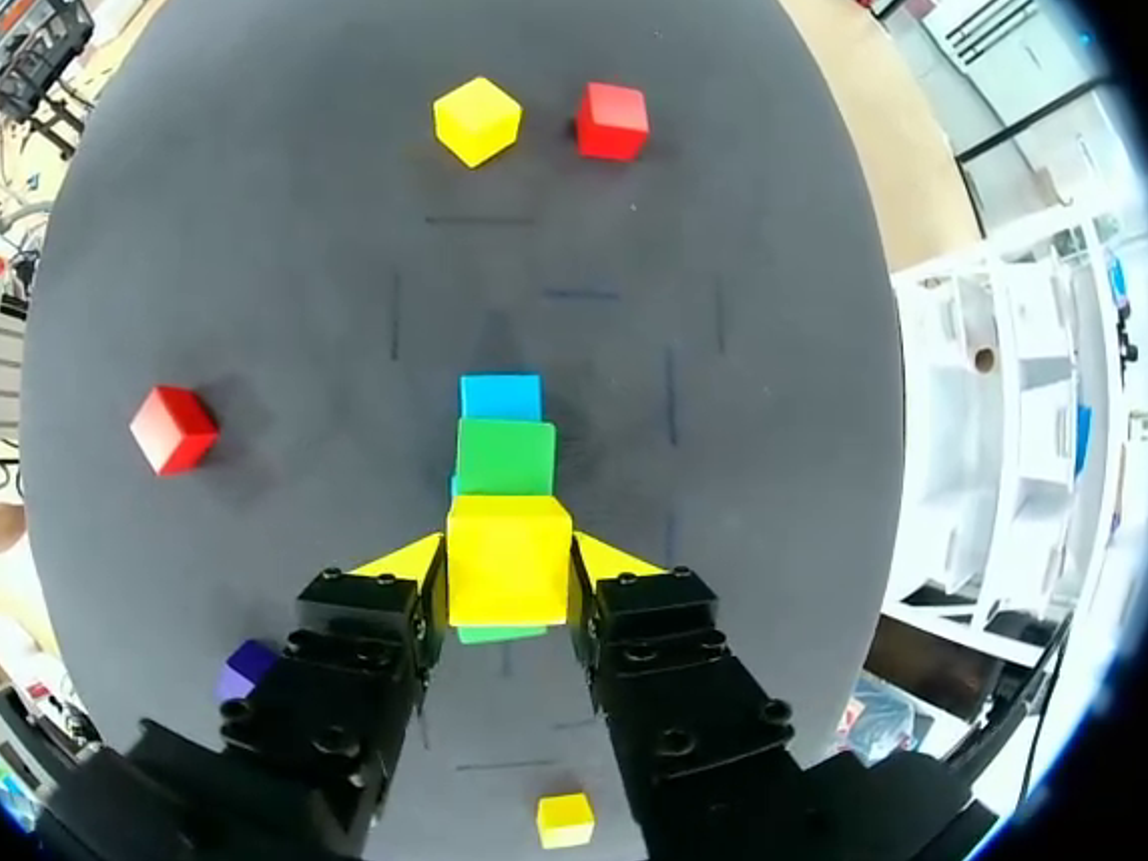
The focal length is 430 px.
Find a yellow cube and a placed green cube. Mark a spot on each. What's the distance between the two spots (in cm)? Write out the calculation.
Yellow cube: pixel (476, 117), depth ≈ 16.6 cm
Placed green cube: pixel (502, 454), depth ≈ 12.9 cm
Gap across the image ≈ 14.5 cm
Depth gap = 16.6 - 12.9 = 3.7 cm
Distance = √(gap across the image² + depth gap²) = √(14.5² + 3.7²) = 15.0 cm
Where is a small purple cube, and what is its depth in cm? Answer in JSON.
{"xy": [253, 659], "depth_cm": 14.9}
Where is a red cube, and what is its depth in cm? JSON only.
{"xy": [611, 119], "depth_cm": 17.5}
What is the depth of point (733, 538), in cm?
19.3
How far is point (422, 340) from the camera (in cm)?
18.5
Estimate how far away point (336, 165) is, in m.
0.186
